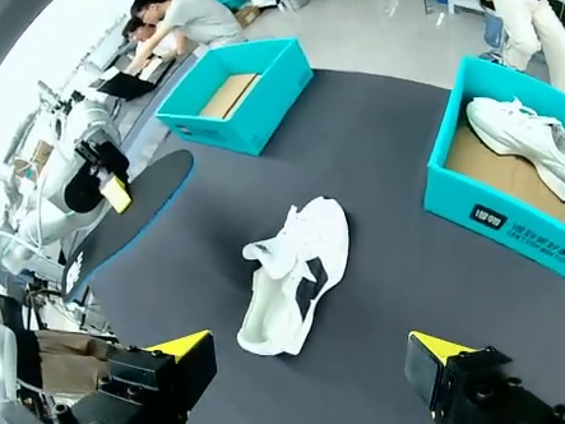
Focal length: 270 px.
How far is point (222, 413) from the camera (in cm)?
45.3
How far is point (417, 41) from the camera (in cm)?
161.8
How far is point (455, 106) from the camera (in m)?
0.377
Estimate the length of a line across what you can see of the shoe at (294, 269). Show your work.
True size ≈ 24.6 cm
Edge pixels: (289, 353), (298, 210)
Size in pixels = √((298 − 289)² + (353 − 210)²) = 143 px
